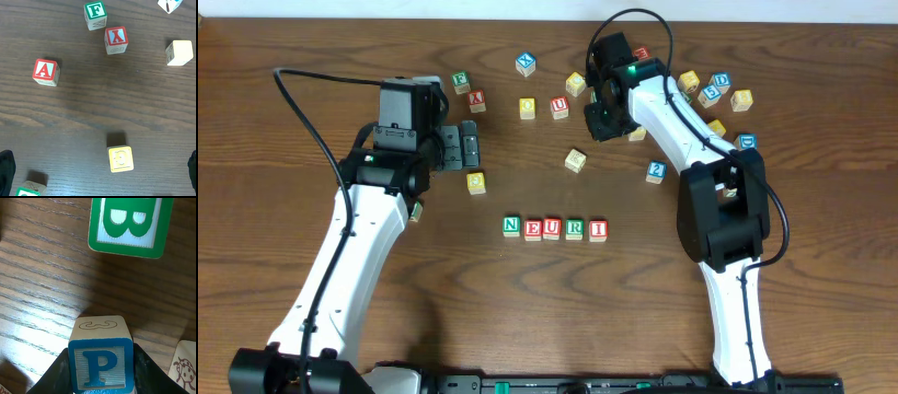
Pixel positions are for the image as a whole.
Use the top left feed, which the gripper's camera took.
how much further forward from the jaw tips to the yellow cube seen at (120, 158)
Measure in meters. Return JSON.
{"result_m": 0.102}
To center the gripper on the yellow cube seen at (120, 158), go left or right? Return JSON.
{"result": "right"}
